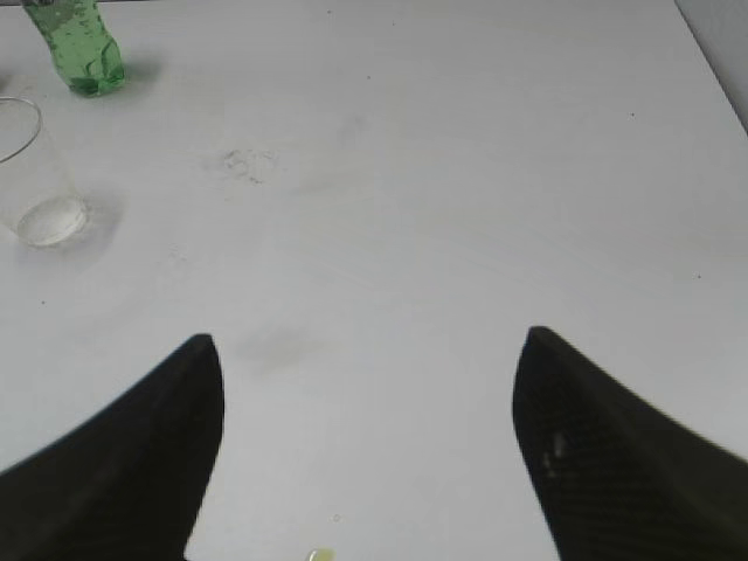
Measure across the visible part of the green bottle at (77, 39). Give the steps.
Physical span ≈ 5.3 cm
Opposite edges: (51, 53), (104, 27)
Span in pixels = √((104 − 51)² + (53 − 27)²) = 59 px
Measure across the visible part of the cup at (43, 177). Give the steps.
Physical span ≈ 9.4 cm
Opposite edges: (43, 123), (43, 246)
Span in pixels = 246 − 123 = 123 px
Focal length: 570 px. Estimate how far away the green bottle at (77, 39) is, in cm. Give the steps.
Distance from the camera = focal length × physical span ÷ span in pixels = 570 × 5.3 ÷ 59 = 51.2 cm
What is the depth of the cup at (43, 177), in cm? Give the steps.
Distance from the camera = focal length × physical span ÷ span in pixels = 570 × 9.4 ÷ 123 = 43.6 cm
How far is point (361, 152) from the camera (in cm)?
48.9
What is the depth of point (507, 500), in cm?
31.3
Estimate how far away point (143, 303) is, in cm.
40.1
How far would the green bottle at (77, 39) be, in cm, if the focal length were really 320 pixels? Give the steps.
Distance from the camera = focal length × physical span ÷ span in pixels = 320 × 5.3 ÷ 59 = 28.7 cm
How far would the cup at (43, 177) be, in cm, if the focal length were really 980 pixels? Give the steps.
Distance from the camera = focal length × physical span ÷ span in pixels = 980 × 9.4 ÷ 123 = 74.9 cm
